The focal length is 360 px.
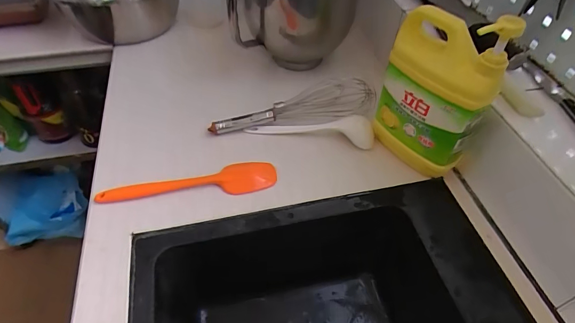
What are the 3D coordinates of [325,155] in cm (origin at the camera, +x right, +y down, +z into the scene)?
(6.5, -1.0, 62.6)

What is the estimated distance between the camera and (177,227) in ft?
1.674

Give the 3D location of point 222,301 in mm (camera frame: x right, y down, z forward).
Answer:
(-108, 234, 598)

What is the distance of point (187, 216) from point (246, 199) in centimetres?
8.9

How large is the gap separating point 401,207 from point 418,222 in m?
0.033

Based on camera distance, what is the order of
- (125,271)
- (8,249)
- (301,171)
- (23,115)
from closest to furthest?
(125,271)
(301,171)
(23,115)
(8,249)

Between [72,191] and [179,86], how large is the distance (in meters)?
0.893

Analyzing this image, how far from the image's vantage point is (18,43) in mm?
918

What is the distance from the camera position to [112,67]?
0.846 metres

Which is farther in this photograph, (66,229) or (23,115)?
(66,229)

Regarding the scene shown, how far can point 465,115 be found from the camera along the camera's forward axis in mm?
467

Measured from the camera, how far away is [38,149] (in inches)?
48.21

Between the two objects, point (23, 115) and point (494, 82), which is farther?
point (23, 115)

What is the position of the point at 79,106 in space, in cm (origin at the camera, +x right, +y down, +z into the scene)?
(-67.2, -17.6, 116.0)

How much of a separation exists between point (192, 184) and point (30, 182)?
4.042 feet

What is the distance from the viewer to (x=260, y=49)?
74.1cm

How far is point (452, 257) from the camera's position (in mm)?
483

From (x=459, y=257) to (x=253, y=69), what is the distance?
61.1 centimetres

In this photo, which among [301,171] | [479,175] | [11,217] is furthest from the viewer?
[11,217]

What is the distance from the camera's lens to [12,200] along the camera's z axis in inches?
54.38

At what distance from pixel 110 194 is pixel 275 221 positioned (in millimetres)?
248

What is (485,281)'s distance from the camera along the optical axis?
454 mm

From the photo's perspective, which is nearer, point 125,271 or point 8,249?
point 125,271
